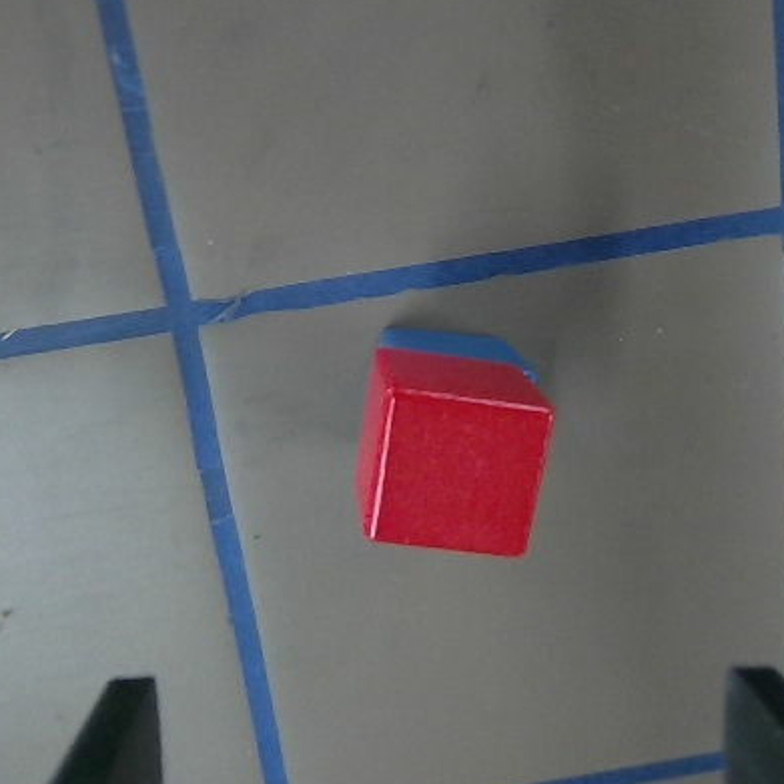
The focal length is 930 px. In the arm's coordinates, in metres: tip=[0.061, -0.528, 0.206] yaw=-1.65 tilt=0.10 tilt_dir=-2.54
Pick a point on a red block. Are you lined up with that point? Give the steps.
Red block: at (454, 446)
Going straight down, the gripper lands at: (384, 481)
Error right in the picture ~ 0.020 m
Error up in the picture ~ 0.011 m
Picture right, in the arm's axes = (cos(yaw), sin(yaw)) = (cos(-1.65), sin(-1.65)) = (-0.079, -0.997)
Picture up, in the arm's axes = (-sin(yaw), cos(yaw)) = (0.997, -0.079)
Move = error right * picture right + error up * picture up = 0.020 * (-0.079, -0.997) + 0.011 * (0.997, -0.079) = (0.009, -0.021) m
Goal = tip + move = (0.061, -0.528) + (0.009, -0.021) = (0.070, -0.549) m
Distance to move = sqrt(0.009**2 + (-0.021)**2) = 0.023 m
Lined up (within 0.02 m)? 0.023 >= 0.02, so no
